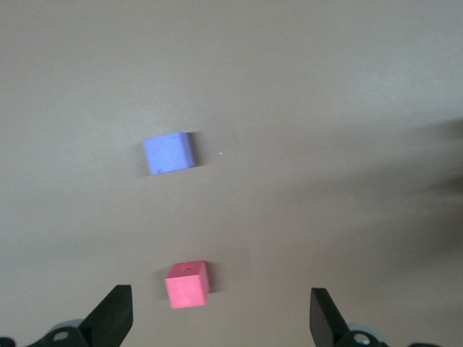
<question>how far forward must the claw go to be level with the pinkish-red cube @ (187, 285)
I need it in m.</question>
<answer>Roughly 0.353 metres.</answer>
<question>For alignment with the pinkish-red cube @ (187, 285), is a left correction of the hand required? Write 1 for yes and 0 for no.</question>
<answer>1</answer>
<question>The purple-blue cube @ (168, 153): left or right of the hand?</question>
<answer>Left.</answer>
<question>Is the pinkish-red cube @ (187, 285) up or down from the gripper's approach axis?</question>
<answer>Down.</answer>
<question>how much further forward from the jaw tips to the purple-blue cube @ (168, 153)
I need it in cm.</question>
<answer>Roughly 32.9 centimetres.</answer>
